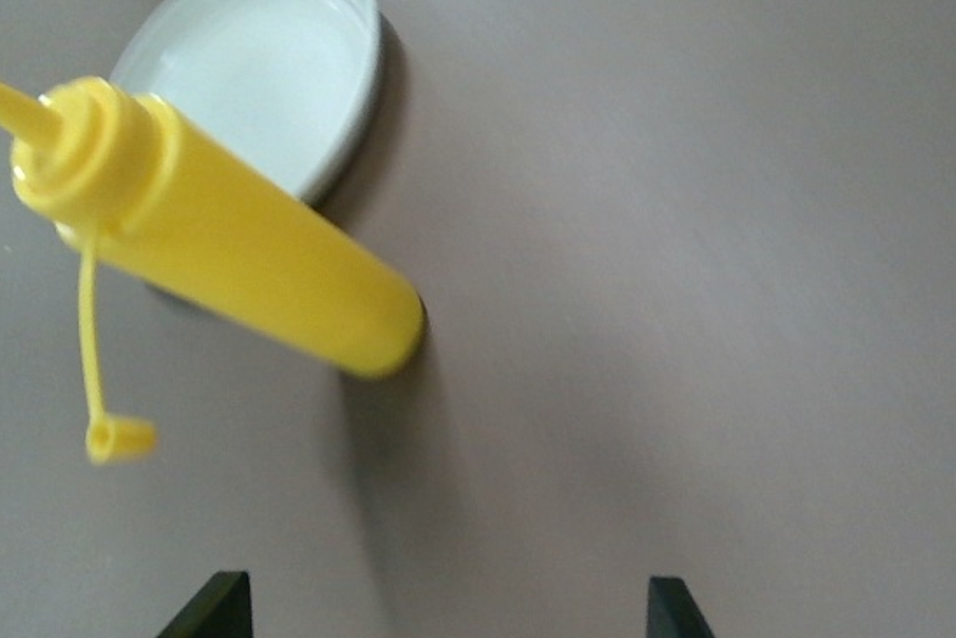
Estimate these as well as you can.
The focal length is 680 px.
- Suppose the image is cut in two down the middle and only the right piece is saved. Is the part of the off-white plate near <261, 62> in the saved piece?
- No.
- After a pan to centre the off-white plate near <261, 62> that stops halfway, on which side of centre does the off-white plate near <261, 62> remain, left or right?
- Left.
